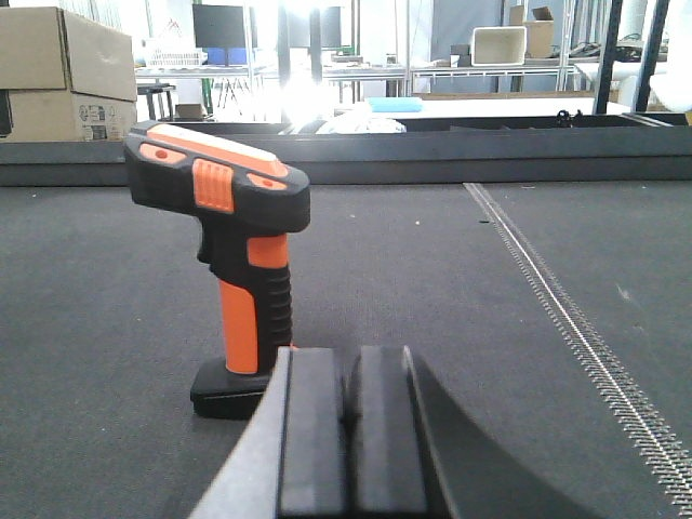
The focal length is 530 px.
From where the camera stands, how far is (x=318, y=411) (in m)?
0.093

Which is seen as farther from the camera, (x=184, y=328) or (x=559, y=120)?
(x=559, y=120)

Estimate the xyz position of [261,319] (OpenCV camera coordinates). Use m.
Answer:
(-0.051, 0.047, 0.342)

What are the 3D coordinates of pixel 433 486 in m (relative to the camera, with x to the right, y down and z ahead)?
(0.013, 0.034, 0.077)

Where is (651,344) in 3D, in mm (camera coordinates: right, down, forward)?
(240, 77, 419)

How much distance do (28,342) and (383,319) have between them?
292 millimetres

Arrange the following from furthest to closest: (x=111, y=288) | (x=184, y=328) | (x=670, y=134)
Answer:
1. (x=670, y=134)
2. (x=111, y=288)
3. (x=184, y=328)

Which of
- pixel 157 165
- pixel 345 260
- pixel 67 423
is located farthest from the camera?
pixel 345 260

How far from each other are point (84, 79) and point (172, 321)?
2.181 feet

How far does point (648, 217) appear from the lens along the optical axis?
697 millimetres

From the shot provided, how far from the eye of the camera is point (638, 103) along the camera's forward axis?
1.867m

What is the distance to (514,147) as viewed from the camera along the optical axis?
0.862 m

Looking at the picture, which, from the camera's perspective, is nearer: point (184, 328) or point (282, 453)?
point (282, 453)

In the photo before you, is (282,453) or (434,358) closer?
(282,453)

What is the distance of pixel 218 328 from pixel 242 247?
0.160 meters

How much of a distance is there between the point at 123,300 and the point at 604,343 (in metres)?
0.422

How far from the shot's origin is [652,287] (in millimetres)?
512

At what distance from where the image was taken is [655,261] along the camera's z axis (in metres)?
0.568

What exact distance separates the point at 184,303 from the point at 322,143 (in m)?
0.454

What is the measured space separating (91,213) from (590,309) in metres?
0.664

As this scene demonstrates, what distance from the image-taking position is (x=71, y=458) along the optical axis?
31.5 cm

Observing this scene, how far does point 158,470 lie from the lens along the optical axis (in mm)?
303

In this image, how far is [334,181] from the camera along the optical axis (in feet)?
2.958
